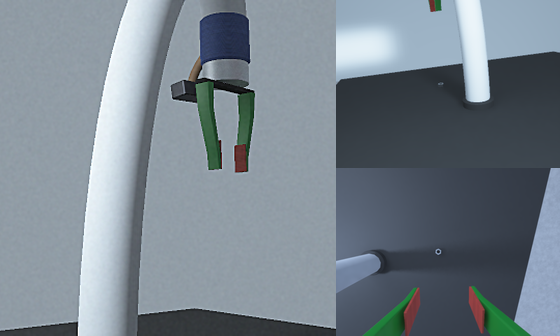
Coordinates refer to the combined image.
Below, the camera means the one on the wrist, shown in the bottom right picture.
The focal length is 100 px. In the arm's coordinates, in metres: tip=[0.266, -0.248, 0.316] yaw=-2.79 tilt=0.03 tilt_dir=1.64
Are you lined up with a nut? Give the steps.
Nut: pixel (437, 252)
Going straight down, the gripper lands at: (444, 255)
Gap right in the picture ≈ -0.028 m
Gap up in the picture ≈ 0.011 m
Picture right, in the arm's axes = (cos(yaw), sin(yaw)) = (cos(-2.79), sin(-2.79)) = (-0.939, -0.344)
Picture up, in the arm's axes = (-sin(yaw), cos(yaw)) = (0.344, -0.939)
Move = gap right * picture right + gap up * picture up = -0.028 * (-0.939, -0.344) + 0.011 * (0.344, -0.939) = (0.030, -0.001) m
Goal = tip + move = (0.266, -0.248) + (0.030, -0.001) = (0.296, -0.249) m
Length of the move = sqrt(0.030^2 + (-0.001)^2) = 0.030 m
Lined up (within 0.02 m)? 0.030 >= 0.02, so no
